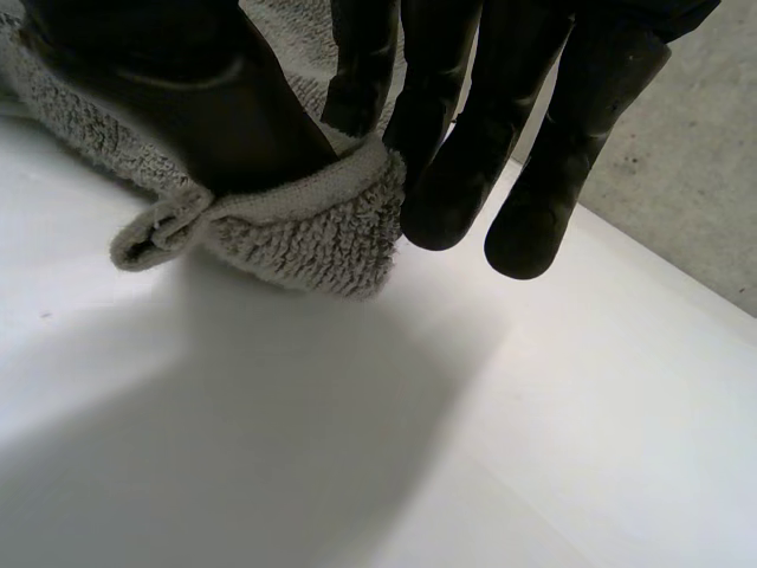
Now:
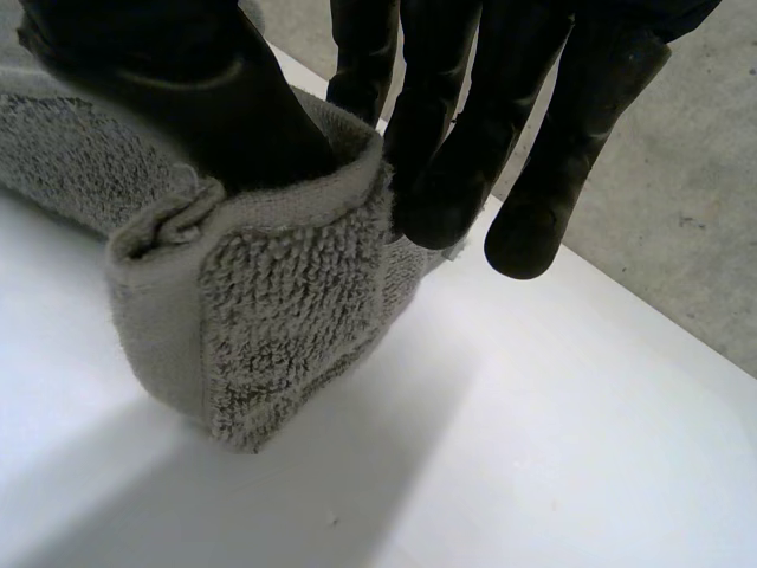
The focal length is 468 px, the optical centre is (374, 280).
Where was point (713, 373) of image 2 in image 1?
out of view
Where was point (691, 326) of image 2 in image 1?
out of view
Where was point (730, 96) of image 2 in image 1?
out of view
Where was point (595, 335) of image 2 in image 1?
[736, 367]
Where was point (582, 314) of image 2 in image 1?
[714, 342]
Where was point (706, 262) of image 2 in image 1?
out of view
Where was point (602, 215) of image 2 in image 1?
[717, 231]
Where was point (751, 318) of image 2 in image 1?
out of view
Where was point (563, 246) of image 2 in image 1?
[670, 265]
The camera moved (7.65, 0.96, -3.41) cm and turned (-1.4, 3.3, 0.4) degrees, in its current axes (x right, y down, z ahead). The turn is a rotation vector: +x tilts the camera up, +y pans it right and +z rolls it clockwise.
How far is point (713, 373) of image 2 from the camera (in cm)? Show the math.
Match in image 1: out of view, so can't triangulate
Depth ≈ 50.7 cm
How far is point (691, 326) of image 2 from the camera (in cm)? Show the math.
Match in image 1: out of view, so can't triangulate
Depth ≈ 57.7 cm
